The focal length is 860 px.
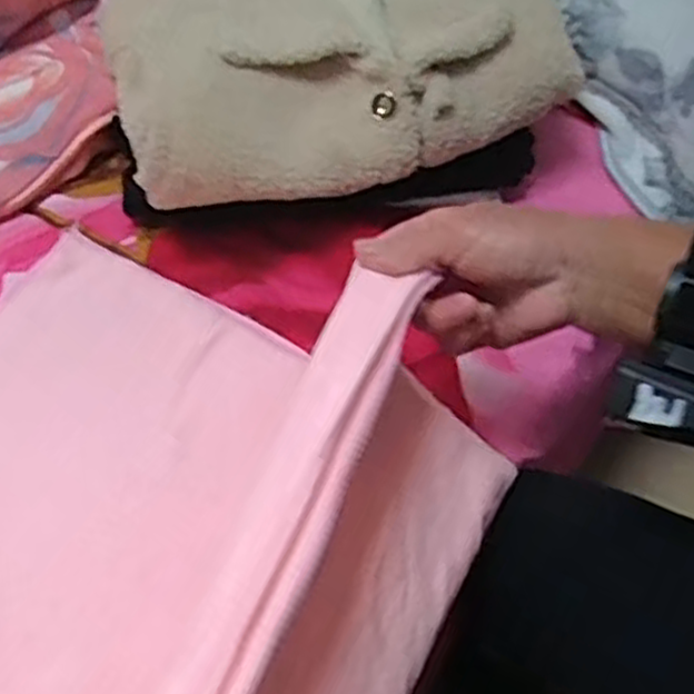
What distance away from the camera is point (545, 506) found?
0.588 meters

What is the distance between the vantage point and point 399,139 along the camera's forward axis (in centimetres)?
62.9

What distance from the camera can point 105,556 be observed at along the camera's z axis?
547mm

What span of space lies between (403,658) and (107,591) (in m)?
0.187

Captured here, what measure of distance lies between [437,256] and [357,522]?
16.0cm

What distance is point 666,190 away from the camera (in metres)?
0.743

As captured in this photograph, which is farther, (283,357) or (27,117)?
(27,117)

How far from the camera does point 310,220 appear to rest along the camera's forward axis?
0.699 m

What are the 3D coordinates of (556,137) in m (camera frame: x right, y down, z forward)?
(0.185, -0.185, 0.757)

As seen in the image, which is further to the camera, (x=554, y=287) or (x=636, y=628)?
(x=636, y=628)

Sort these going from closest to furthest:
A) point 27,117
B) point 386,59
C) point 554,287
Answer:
point 554,287 < point 386,59 < point 27,117

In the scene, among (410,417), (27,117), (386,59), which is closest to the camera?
(410,417)

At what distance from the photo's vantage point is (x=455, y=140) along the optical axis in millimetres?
642

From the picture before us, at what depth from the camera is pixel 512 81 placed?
65.2 cm

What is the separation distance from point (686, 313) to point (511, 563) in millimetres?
242

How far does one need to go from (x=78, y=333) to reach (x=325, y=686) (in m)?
0.315

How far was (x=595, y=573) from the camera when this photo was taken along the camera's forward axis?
57.4 cm

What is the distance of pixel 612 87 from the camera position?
2.442 feet

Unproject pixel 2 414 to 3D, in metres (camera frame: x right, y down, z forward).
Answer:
(-0.243, 0.047, 0.600)

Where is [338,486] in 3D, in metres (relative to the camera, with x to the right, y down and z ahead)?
(-0.004, 0.066, 0.411)

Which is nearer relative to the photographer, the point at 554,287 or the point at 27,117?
the point at 554,287

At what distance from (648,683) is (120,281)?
0.463 metres

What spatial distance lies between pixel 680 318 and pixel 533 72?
0.997 ft
